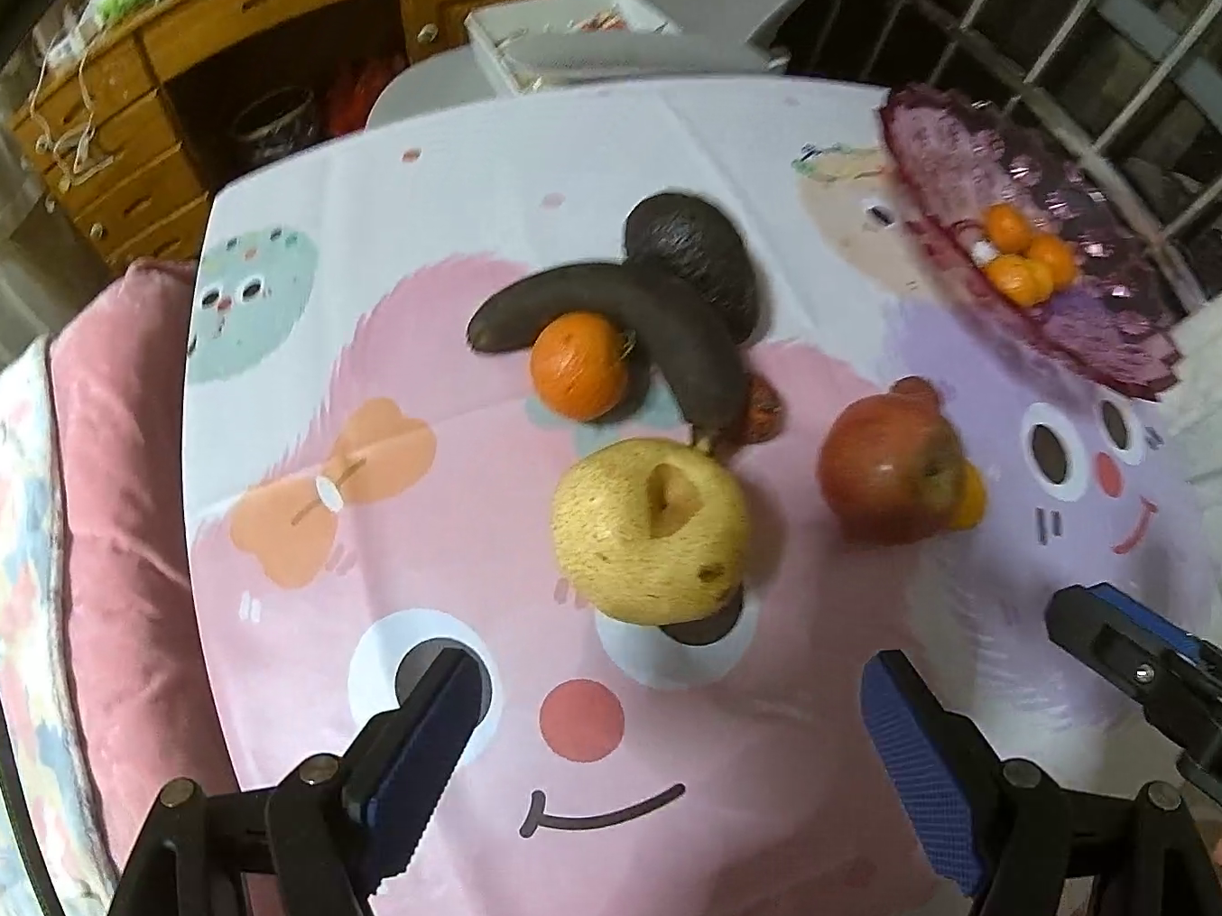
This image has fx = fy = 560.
Operator: Suppose both were swapped for identical balls at the same spots. Which ball would appear tinier, the yellow pear at (651, 531) or the grey chair at (633, 52)?
a: the grey chair
b: the yellow pear
Robot: a: the grey chair
Operator: With pixel x increasing to the right, is the image centre's x minus the red apple at (890, 467)'s x-coordinate negative or positive?
a: negative
b: positive
Robot: a: negative
Operator: Approaching the tangerine at (580, 365) to sweep it apart from the red apple at (890, 467): come at it from the left or right, in camera terms?
a: left
b: right
Robot: b: right
Operator: Suppose someone stood far beyond both objects, looking straight back toward the camera. Which would be farther from them, the yellow pear at (651, 531) or the grey chair at (633, 52)?
a: the grey chair
b: the yellow pear
Robot: b: the yellow pear
Operator: If you spun the picture half a turn, which of the yellow pear at (651, 531) or the tangerine at (580, 365) would sit lower in the frame?
a: the tangerine
b: the yellow pear
Robot: a: the tangerine
